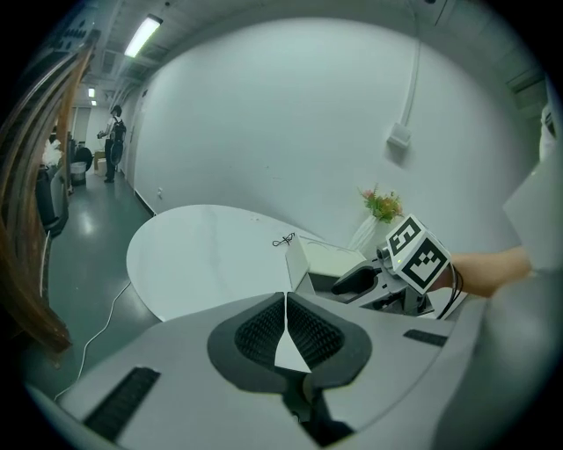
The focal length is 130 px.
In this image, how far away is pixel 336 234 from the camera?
0.61m

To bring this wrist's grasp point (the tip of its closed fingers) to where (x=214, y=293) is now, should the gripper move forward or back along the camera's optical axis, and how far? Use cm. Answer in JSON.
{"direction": "forward", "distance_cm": 10.4}

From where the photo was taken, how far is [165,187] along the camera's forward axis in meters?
1.03

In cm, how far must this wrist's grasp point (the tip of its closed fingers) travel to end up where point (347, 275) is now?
18.6

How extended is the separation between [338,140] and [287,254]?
0.53 meters

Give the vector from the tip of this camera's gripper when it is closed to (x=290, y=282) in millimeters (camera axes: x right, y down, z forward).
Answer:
(10, 87, 208)

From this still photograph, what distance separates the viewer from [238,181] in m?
0.72

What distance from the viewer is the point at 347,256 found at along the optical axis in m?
0.39

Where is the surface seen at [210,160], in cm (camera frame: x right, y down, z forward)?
(-47.9, -43.6, 75.6)

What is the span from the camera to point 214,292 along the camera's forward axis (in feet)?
0.71

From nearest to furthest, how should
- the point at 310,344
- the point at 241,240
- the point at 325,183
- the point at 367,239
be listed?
the point at 310,344, the point at 241,240, the point at 367,239, the point at 325,183

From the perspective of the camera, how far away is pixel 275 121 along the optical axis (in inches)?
22.21

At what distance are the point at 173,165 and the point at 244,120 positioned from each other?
0.81 meters

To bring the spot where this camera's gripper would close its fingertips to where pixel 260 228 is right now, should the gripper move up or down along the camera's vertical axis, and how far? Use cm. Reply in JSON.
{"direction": "up", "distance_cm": 4.4}

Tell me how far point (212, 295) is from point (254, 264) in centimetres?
13.3

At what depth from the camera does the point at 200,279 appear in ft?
0.74

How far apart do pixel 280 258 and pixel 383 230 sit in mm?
487

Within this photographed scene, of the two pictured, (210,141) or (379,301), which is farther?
(210,141)

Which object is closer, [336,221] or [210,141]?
[336,221]

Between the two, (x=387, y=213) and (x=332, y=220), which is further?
(x=332, y=220)

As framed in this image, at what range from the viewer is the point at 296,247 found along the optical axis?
1.181ft

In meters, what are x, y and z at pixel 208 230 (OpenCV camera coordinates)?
(-0.225, 0.012, 0.365)

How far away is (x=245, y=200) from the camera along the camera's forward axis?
730mm

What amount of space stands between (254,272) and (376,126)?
2.398 feet

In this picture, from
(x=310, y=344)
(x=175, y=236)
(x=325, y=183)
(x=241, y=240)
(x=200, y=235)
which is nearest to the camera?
(x=310, y=344)

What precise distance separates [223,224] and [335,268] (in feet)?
1.21

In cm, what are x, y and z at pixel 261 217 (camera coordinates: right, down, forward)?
(-10.1, -4.1, 60.1)
